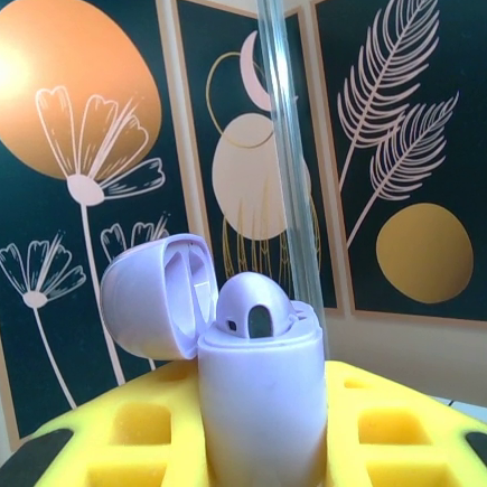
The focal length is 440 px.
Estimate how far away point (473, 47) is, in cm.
68.1
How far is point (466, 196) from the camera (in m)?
0.723
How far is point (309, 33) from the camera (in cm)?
87.3
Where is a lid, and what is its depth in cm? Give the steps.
Location: (159, 288)
Edge pixels: (159, 240), (159, 358)
Apparent size = 358 - 240 = 118 px
Actual size ≈ 2.0 cm
Depth = focal length * actual size / apparent size = 440 * 2.0 / 118 = 7.5 cm
